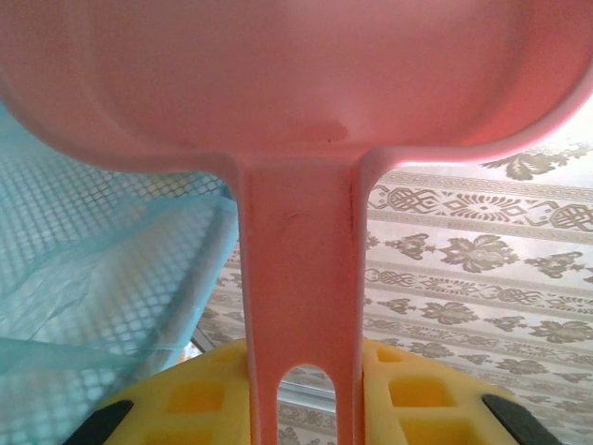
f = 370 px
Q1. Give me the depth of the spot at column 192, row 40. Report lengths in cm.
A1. 10.7 cm

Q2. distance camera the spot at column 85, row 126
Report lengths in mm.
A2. 88 mm

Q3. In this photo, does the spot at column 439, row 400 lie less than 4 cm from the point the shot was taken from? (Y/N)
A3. N

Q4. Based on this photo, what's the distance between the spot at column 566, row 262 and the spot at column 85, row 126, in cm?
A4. 40.3 cm

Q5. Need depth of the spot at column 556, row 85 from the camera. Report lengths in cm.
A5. 8.3 cm

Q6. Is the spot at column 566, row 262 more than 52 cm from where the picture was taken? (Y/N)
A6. N

